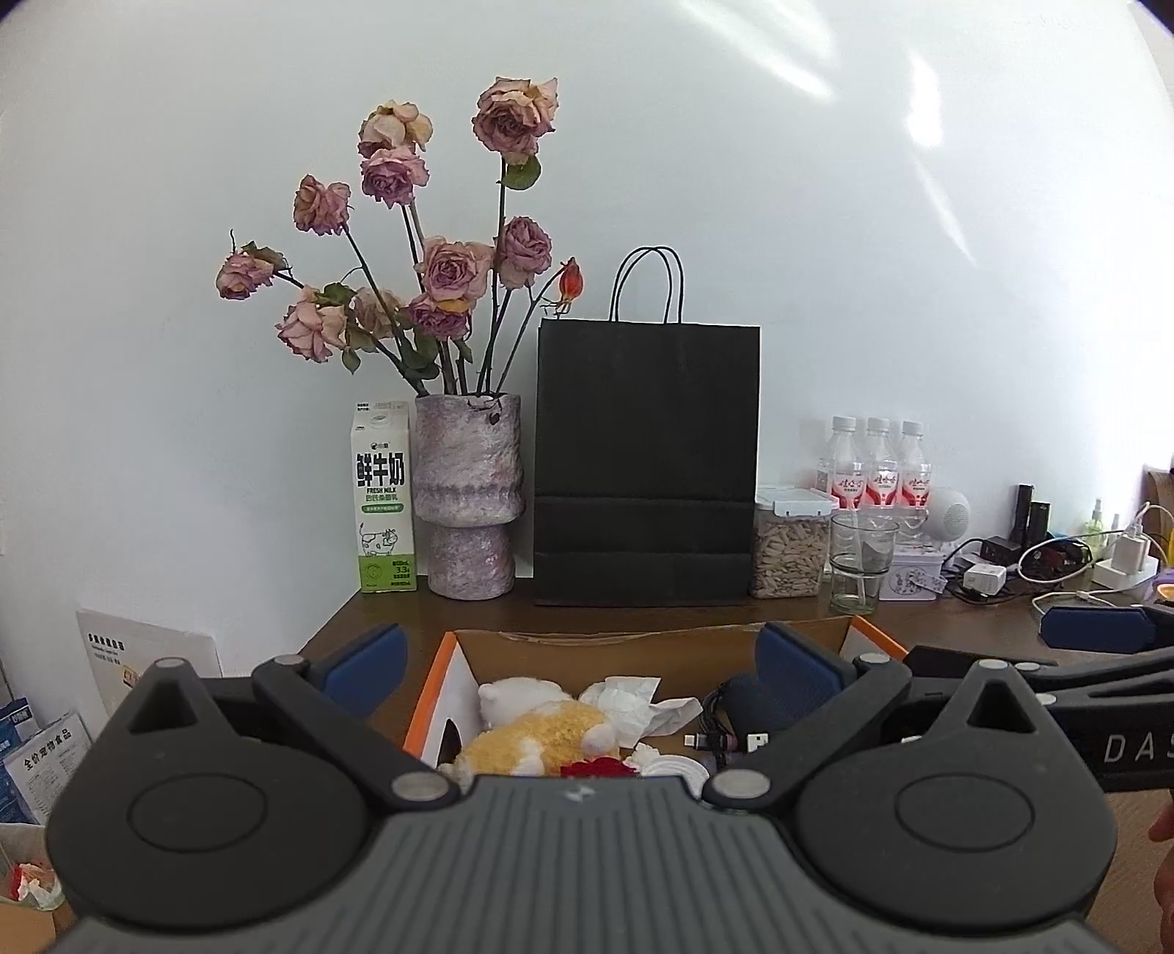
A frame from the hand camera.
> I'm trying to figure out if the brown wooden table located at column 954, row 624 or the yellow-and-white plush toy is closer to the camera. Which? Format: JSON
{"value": "yellow-and-white plush toy"}
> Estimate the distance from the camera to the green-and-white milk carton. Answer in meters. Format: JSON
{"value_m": 0.621}
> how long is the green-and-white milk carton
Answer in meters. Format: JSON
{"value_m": 0.231}
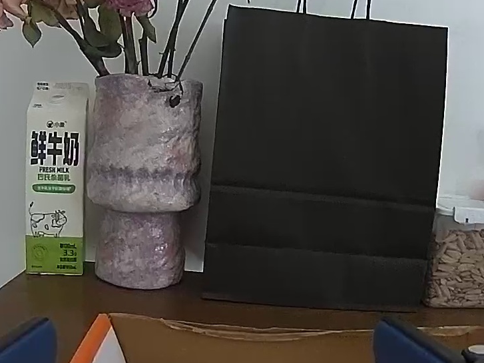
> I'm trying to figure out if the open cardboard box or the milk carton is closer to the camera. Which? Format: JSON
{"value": "open cardboard box"}
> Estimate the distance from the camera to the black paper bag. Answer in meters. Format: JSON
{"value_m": 0.524}
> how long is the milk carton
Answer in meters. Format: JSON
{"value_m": 0.230}
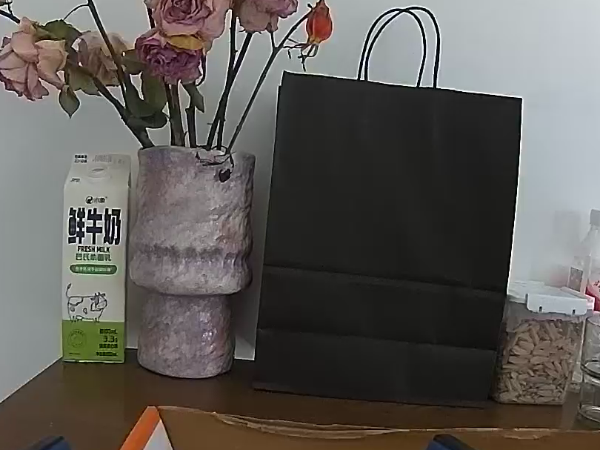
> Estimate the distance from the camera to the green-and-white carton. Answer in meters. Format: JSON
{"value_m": 0.581}
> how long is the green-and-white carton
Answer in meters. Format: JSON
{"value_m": 0.232}
